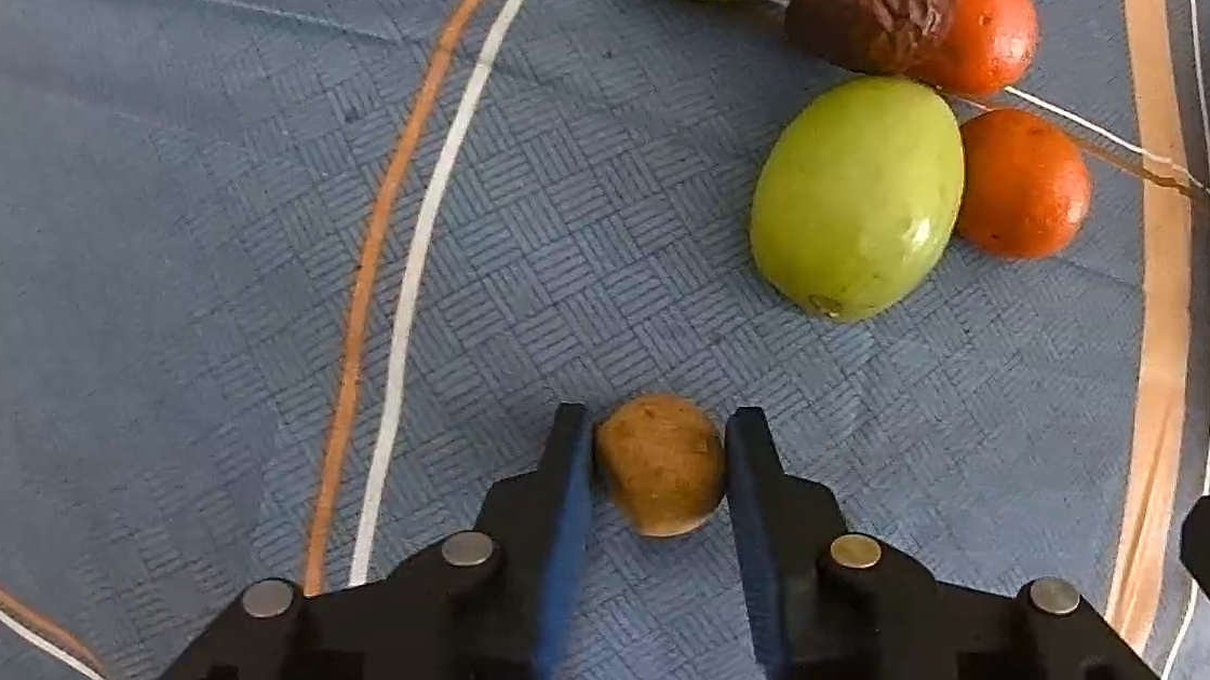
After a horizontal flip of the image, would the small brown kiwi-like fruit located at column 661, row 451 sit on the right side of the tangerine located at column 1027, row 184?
yes

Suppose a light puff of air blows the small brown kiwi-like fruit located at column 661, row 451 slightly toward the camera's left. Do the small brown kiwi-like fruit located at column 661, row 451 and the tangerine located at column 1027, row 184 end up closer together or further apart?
further apart

